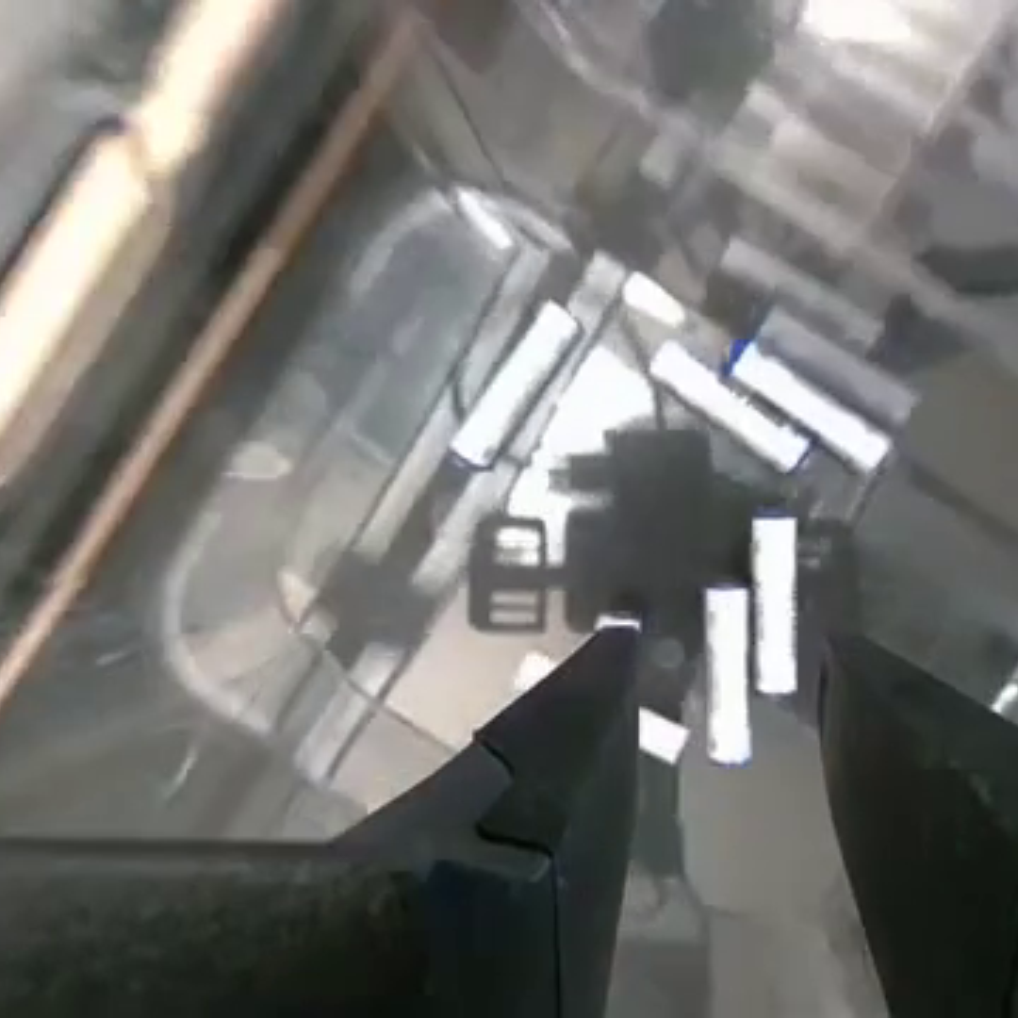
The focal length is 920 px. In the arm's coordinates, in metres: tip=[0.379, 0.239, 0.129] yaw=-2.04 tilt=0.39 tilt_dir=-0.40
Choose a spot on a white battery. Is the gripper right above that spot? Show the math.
White battery: pixel (725, 598)
Spot straight below the gripper: (707, 620)
Offset right in the picture ≈ 0.004 m
Offset up in the picture ≈ 0.005 m
Picture right, in the arm's axes = (cos(yaw), sin(yaw)) = (cos(-2.04), sin(-2.04)) = (-0.452, -0.892)
Picture up, in the arm's axes = (-sin(yaw), cos(yaw)) = (0.892, -0.452)
Move = offset right × picture right + offset up × picture up = 0.004 × (-0.452, -0.892) + 0.005 × (0.892, -0.452) = (0.003, -0.006) m
Target = tip + move = (0.379, 0.239) + (0.003, -0.006) = (0.382, 0.233) m
Length of the move = √(0.003² + (-0.006)²) = 0.007 m
Lined up (within 0.02 m)? 0.007 < 0.02, so yes
